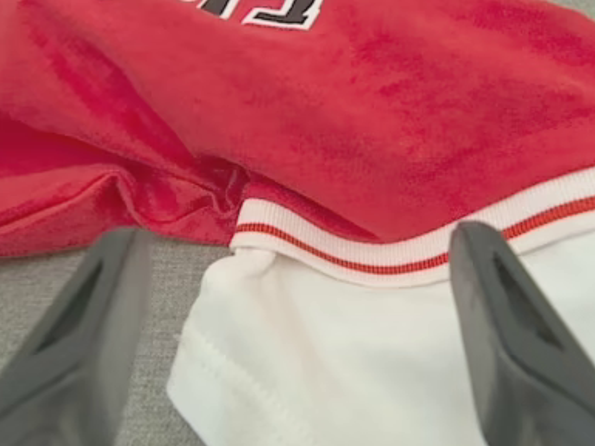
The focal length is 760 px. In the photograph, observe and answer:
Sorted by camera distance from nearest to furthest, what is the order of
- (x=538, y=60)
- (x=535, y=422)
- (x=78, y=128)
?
(x=535, y=422), (x=538, y=60), (x=78, y=128)

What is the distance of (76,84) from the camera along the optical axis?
22.1 cm

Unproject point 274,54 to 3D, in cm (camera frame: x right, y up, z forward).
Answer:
(-0.6, 4.5, 20.1)

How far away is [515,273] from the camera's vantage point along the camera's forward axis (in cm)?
9.5

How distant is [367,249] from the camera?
20.0cm

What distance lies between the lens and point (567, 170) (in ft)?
0.576

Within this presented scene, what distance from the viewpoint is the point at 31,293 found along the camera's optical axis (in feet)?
0.728

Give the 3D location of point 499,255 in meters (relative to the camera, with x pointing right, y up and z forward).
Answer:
(0.026, -0.004, 0.099)

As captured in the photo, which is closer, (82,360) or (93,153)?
(82,360)

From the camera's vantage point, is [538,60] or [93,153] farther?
[93,153]

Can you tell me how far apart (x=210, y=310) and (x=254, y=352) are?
0.015 meters

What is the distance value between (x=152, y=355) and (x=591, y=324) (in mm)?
109

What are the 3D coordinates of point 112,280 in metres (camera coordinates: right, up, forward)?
(-0.023, -0.007, 0.097)

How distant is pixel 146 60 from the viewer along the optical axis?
20.6 cm

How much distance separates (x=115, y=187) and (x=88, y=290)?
13.0 centimetres

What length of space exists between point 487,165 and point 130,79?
0.332ft

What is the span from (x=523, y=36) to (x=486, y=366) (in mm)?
124

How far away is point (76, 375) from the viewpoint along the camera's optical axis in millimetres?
85

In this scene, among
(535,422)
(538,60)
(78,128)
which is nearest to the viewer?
(535,422)

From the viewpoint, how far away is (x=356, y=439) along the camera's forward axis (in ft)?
0.557

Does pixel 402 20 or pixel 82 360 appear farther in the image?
pixel 402 20

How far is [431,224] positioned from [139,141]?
0.288 feet

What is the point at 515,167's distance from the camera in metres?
0.183
